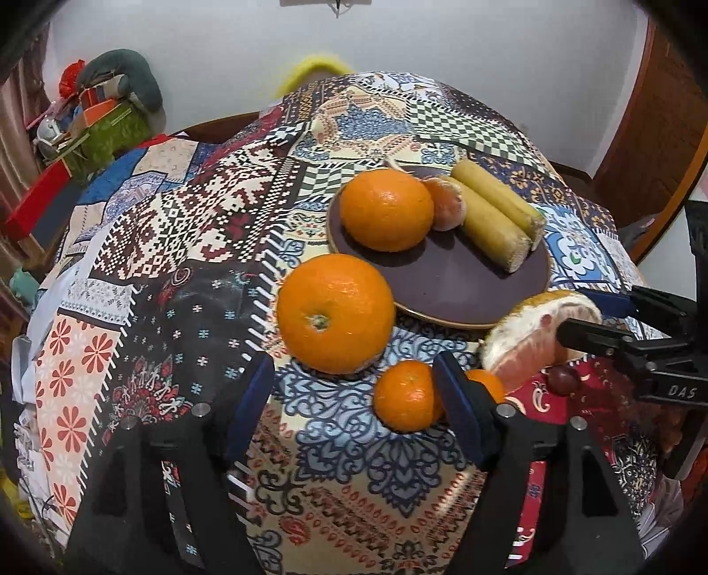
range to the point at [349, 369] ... 12.9 cm
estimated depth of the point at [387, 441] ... 12.3 cm
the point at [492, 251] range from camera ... 18.7 cm
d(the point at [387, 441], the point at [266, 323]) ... 9.9 cm
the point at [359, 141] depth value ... 34.4 cm
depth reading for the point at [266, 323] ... 16.1 cm
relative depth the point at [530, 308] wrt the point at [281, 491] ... 3.2 cm
